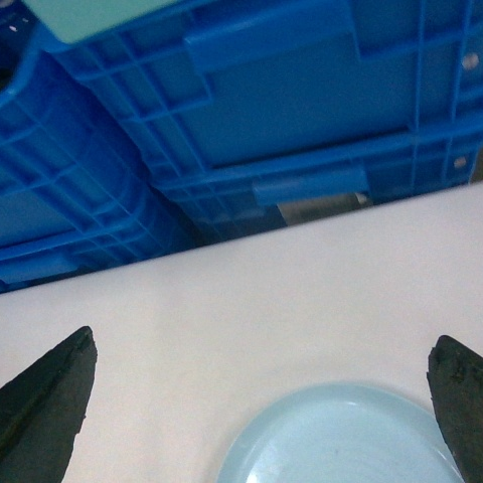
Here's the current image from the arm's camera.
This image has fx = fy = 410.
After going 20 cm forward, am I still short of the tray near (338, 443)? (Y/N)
N.
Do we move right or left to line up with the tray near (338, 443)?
right
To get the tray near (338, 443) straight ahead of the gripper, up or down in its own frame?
Down.
